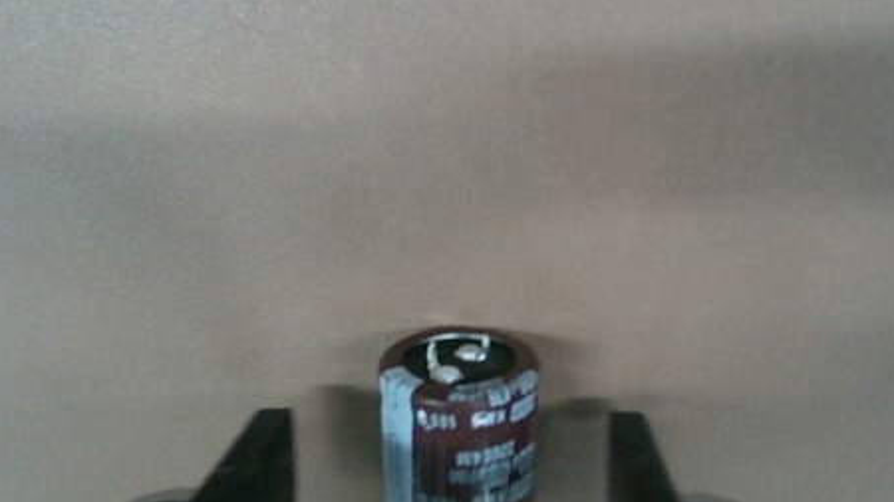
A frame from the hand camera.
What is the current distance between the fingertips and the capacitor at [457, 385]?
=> 3.8 centimeters
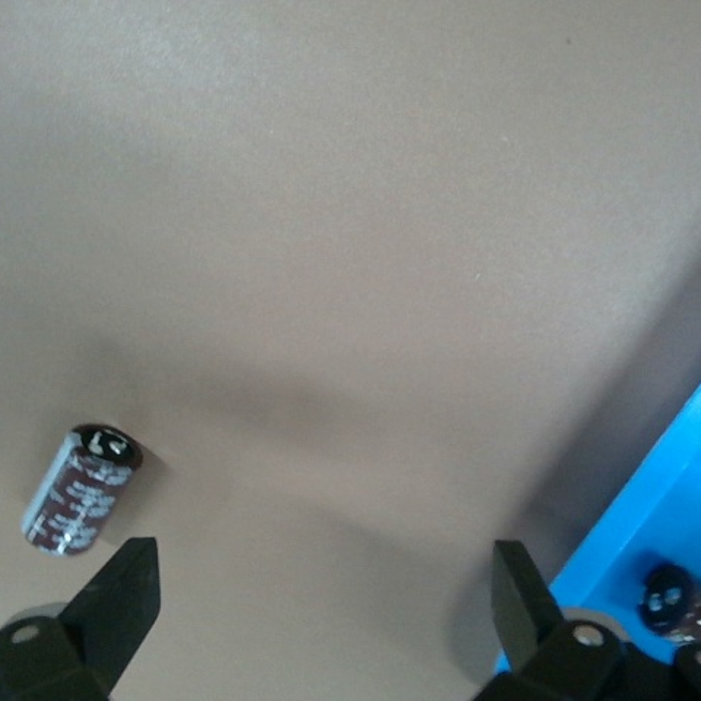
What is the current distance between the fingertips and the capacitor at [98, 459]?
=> 10.5 centimeters
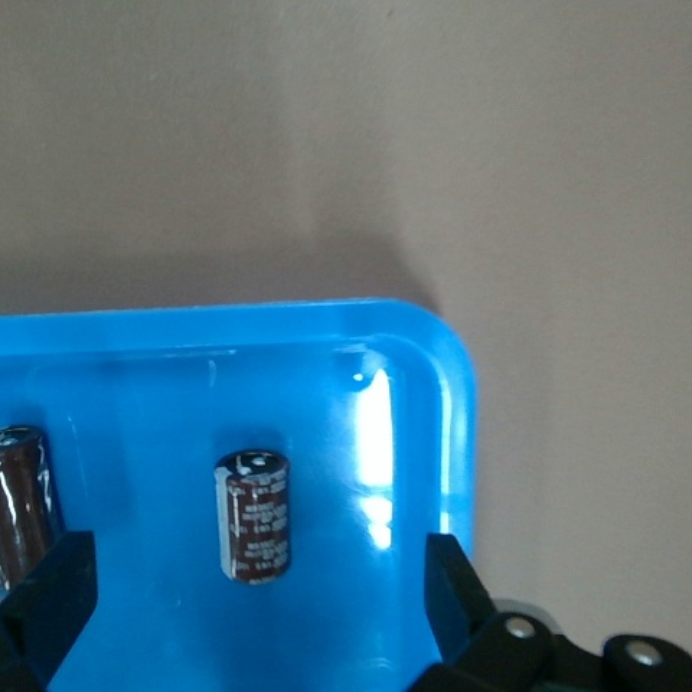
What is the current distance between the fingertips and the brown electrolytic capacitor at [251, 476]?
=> 5.1 centimeters
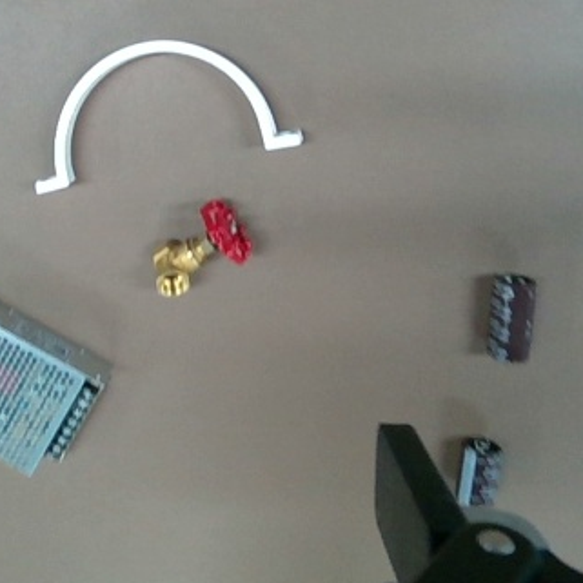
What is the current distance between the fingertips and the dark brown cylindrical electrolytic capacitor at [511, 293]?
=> 41.6 centimeters
